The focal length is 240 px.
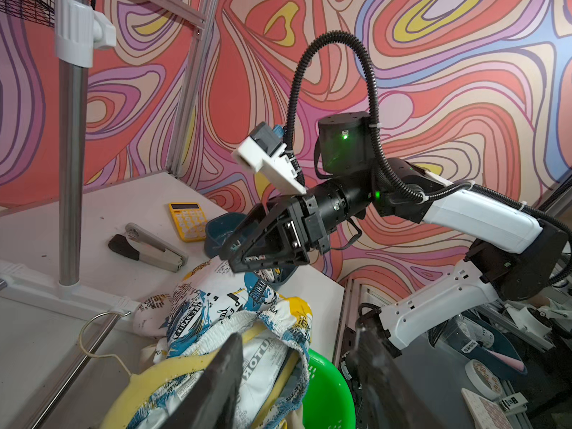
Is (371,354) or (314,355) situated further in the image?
(314,355)

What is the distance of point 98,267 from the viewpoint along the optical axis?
1.620 ft

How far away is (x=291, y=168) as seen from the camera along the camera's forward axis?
28.4 cm

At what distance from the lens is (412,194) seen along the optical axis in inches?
11.43

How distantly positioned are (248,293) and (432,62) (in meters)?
0.63

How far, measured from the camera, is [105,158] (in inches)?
26.46

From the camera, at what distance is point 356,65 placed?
23.50 inches

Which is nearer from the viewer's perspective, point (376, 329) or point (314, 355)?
point (314, 355)

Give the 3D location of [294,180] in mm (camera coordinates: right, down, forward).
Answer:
(11, -38, 286)

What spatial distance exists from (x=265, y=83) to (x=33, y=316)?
2.209 ft

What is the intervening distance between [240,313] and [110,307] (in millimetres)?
225

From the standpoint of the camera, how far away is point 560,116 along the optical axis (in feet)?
1.63

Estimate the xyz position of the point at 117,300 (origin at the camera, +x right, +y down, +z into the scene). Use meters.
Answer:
(-0.278, 0.133, 0.418)

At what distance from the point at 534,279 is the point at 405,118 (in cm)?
41.9

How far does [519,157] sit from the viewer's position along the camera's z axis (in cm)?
54.5

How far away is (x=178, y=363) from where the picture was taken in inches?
11.14

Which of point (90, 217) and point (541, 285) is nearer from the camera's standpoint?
point (541, 285)

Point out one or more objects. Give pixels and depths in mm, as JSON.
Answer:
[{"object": "stapler", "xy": [148, 248], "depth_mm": 545}]
